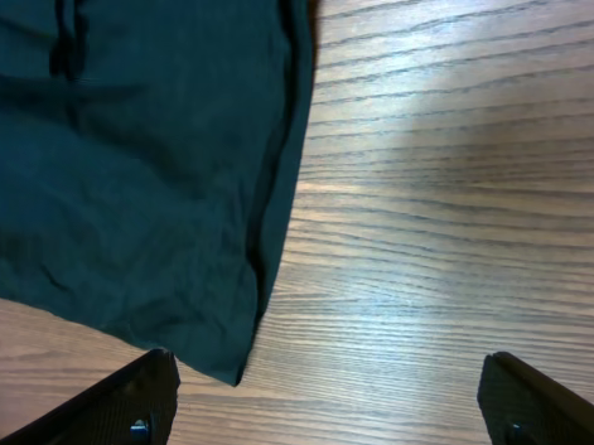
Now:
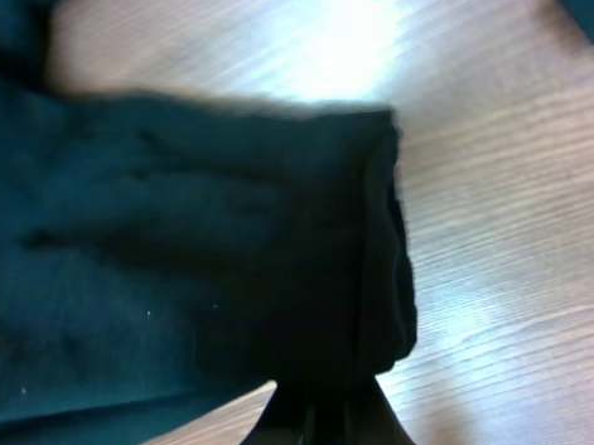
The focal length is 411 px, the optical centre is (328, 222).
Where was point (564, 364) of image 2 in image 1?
out of view
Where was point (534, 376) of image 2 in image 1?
out of view
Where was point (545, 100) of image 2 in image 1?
out of view
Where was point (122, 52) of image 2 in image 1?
out of view
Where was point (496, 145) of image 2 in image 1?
out of view
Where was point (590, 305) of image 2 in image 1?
out of view
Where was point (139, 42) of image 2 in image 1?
out of view
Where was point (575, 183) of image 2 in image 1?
out of view
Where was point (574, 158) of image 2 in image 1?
out of view
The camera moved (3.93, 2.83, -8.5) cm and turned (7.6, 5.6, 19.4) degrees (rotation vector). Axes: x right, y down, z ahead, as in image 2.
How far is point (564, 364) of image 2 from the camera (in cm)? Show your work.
In image 1: out of view, so can't triangulate
Depth by eye ≈ 33.0 cm
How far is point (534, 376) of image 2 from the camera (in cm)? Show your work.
In image 1: out of view, so can't triangulate
Depth by eye ≈ 33.6 cm
